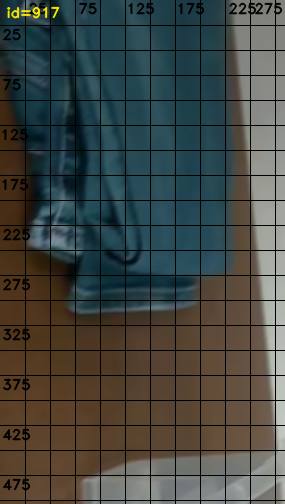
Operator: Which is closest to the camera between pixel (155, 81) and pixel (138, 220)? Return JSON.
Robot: {"estimate": "pixel (138, 220)"}
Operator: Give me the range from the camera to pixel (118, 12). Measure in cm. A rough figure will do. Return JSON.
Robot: {"estimate_cm": 38}
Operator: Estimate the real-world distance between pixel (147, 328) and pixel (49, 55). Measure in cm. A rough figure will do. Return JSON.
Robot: {"estimate_cm": 19}
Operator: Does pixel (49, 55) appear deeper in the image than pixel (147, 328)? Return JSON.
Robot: {"estimate": false}
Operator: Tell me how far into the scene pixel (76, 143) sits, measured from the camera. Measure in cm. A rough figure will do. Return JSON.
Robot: {"estimate_cm": 34}
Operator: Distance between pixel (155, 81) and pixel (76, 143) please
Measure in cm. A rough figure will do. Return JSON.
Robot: {"estimate_cm": 10}
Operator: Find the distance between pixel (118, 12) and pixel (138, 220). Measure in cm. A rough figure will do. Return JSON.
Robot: {"estimate_cm": 12}
